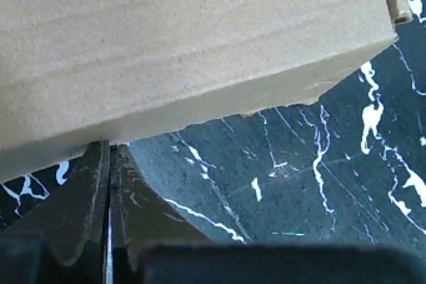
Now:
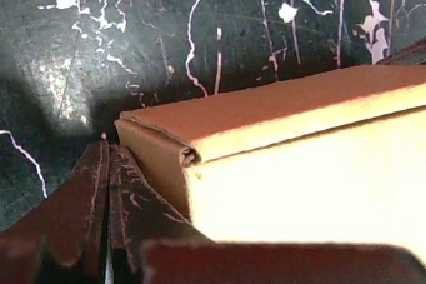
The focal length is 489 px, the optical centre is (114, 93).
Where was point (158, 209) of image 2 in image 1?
on the gripper
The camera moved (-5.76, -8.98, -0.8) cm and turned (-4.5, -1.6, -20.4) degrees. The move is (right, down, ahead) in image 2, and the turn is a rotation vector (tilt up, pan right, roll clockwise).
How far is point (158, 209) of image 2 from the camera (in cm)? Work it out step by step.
Match in image 1: it moves with the camera, so can't triangulate
Depth ≈ 9.4 cm
